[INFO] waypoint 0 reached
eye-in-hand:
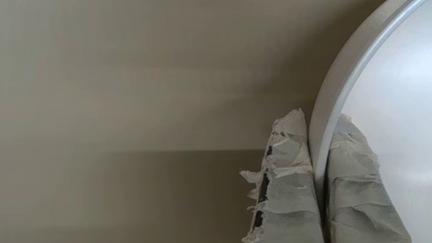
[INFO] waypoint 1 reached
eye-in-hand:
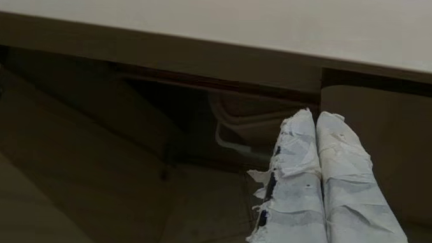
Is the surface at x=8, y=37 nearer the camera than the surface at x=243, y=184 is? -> yes
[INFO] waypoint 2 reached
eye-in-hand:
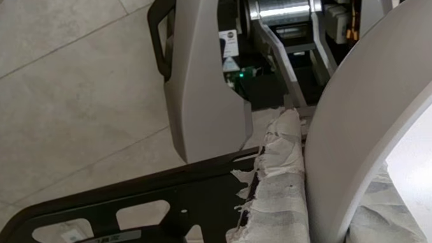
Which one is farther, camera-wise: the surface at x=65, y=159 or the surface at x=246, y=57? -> the surface at x=65, y=159
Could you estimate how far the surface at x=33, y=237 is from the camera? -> approx. 26.9 centimetres
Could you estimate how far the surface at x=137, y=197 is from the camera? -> approx. 27.3 centimetres
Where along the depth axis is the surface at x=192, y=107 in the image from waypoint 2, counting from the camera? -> approx. 95.7 centimetres
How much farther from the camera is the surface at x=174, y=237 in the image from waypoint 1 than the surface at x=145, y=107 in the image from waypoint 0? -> 99.6 centimetres
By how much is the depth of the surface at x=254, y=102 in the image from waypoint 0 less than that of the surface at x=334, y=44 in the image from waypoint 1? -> 10.6 centimetres
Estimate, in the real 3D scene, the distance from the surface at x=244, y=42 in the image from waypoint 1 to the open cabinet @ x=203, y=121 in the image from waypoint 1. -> approx. 85.6 centimetres
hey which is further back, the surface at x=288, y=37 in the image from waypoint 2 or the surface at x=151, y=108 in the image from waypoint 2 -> the surface at x=151, y=108 in the image from waypoint 2
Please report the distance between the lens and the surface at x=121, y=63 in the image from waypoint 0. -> approx. 15.7 centimetres
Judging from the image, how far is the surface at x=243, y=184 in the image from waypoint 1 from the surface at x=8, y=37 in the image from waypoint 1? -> approx. 83.4 centimetres
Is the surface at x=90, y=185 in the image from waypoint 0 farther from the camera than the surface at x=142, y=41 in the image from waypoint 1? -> no
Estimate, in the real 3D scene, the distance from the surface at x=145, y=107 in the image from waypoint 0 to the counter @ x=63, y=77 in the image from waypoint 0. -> approx. 3.0 centimetres
